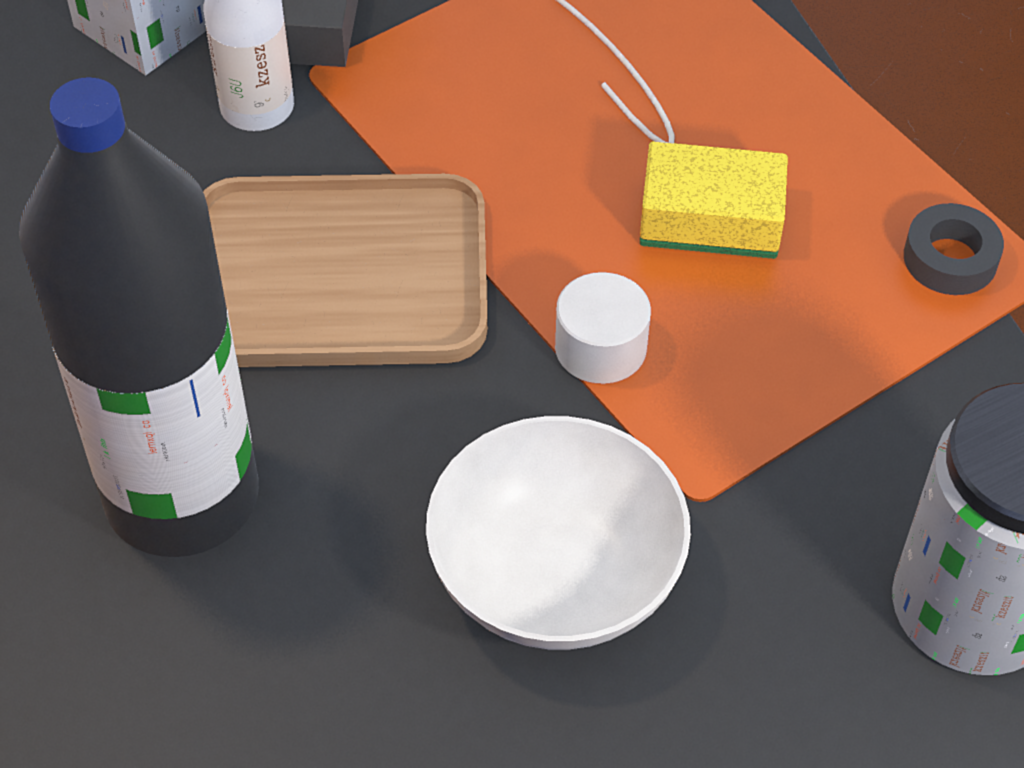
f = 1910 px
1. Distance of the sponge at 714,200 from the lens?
115.7 centimetres or so.
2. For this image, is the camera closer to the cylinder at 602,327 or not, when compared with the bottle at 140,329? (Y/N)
N
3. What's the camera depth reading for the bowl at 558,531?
The bowl at 558,531 sits about 106.2 centimetres away.
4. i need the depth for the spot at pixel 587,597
The depth is 103.7 centimetres.
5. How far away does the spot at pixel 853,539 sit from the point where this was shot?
106.4 centimetres or so.
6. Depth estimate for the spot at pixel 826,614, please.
Its depth is about 103.6 centimetres.
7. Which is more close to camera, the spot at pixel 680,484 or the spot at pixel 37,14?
Going with the spot at pixel 680,484.
